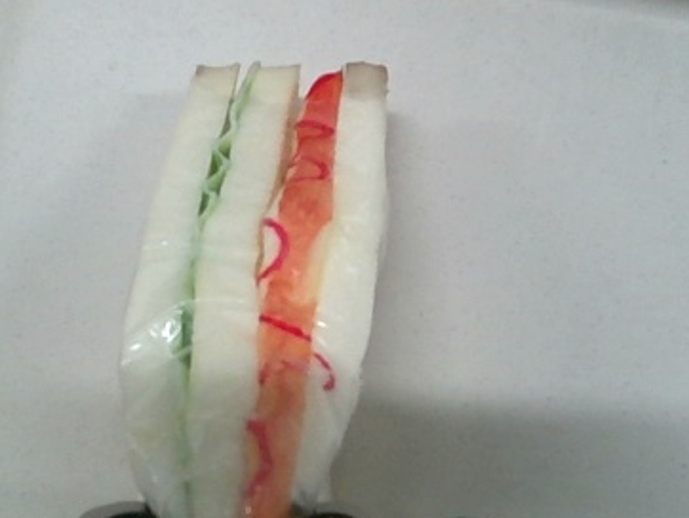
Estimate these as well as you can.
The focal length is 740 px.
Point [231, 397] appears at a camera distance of 12.3cm.
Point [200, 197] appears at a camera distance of 14.1cm.
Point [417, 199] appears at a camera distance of 21.4cm.
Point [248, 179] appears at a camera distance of 14.3cm.
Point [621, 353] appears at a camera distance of 21.7cm.
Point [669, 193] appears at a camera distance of 21.9cm.
